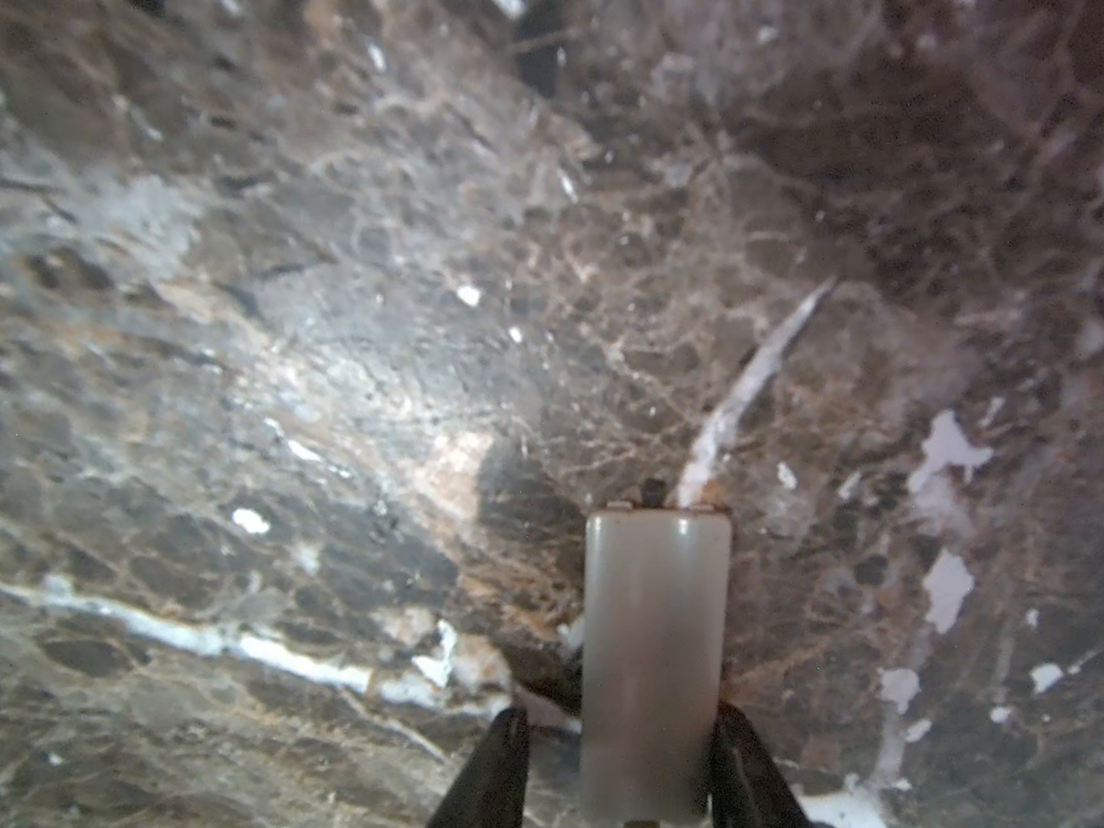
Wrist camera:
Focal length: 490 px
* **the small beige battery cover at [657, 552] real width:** 0.9 in
